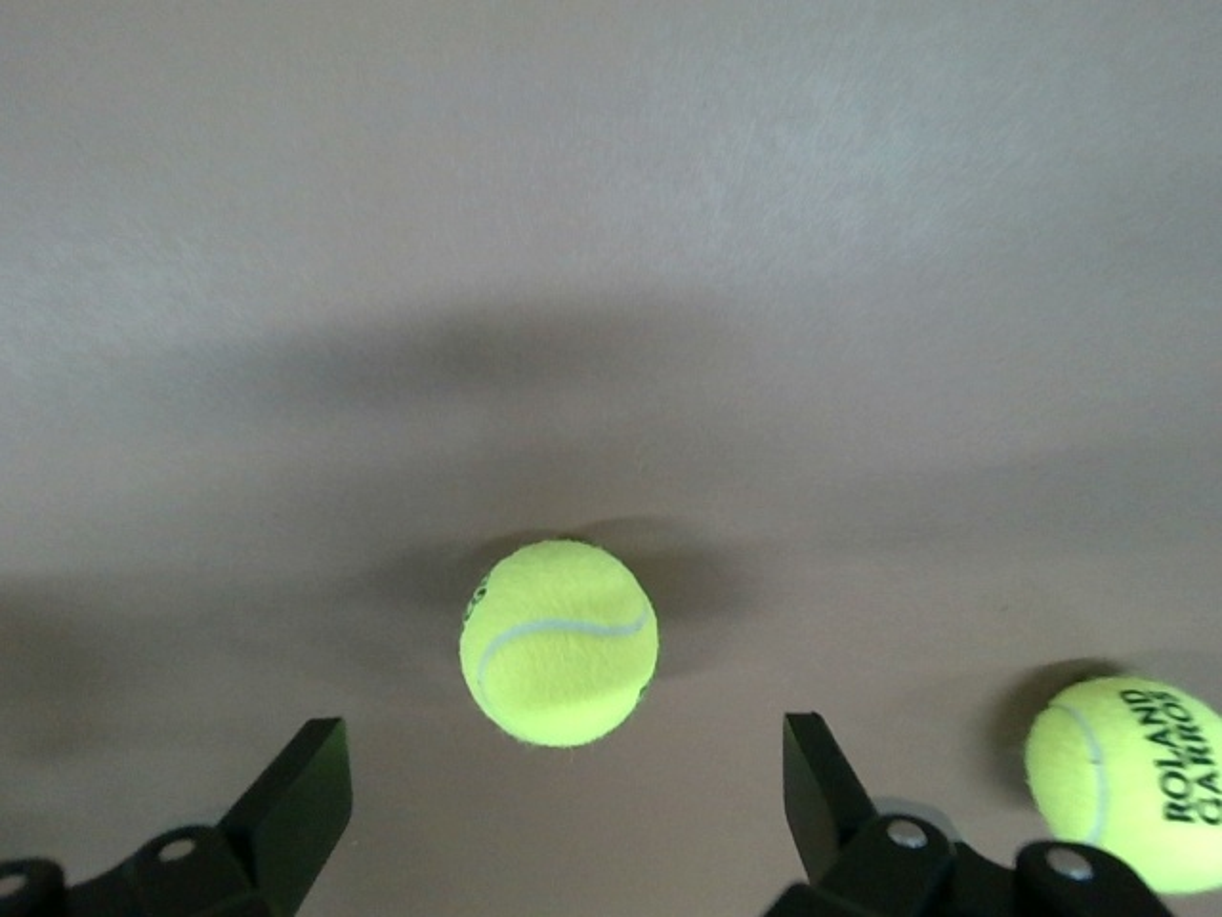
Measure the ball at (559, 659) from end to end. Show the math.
True size ≈ 6.7 cm
Endpoints: (559, 541), (559, 746)
Size in pixels = 746 − 541 = 205 px
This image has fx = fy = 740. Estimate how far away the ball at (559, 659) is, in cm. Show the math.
Depth = focal length × true size / size in pixels = 740 × 6.7 / 205 = 24.2 cm
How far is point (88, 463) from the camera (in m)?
0.282
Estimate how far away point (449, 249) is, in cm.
25.4
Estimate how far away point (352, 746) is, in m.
0.311
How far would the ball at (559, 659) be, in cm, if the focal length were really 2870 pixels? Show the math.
Depth = focal length × true size / size in pixels = 2870 × 6.7 / 205 = 93.8 cm
